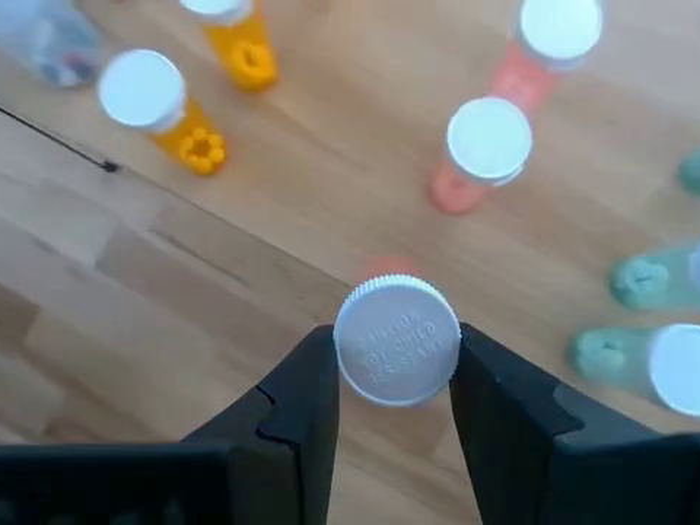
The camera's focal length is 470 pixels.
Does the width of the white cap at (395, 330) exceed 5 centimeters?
No.

